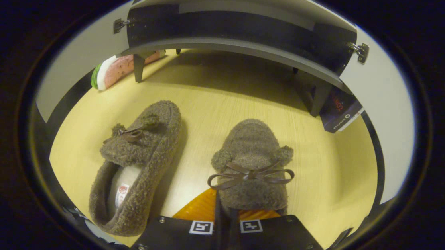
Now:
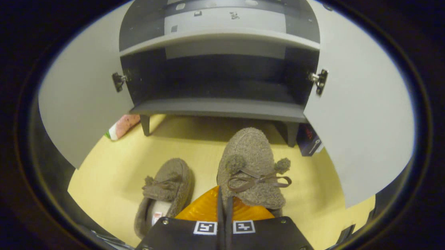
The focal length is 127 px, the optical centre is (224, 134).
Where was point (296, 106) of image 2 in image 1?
[330, 70]
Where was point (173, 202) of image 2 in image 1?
[144, 169]
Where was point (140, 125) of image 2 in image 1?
[133, 73]
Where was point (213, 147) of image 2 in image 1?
[218, 96]
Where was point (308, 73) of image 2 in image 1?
[347, 42]
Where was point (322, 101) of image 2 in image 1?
[364, 68]
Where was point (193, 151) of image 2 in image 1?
[191, 99]
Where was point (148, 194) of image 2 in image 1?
[107, 151]
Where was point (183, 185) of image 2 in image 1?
[165, 141]
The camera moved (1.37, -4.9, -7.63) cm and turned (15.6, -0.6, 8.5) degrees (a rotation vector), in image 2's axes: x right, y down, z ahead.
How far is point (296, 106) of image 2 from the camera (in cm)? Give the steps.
In image 1: (330, 70)
Lens distortion: too large to triangulate
Depth by eye ~ 26.9 cm
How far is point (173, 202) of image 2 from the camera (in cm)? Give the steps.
In image 1: (144, 169)
Lens distortion: too large to triangulate
Depth by eye ~ 15.8 cm
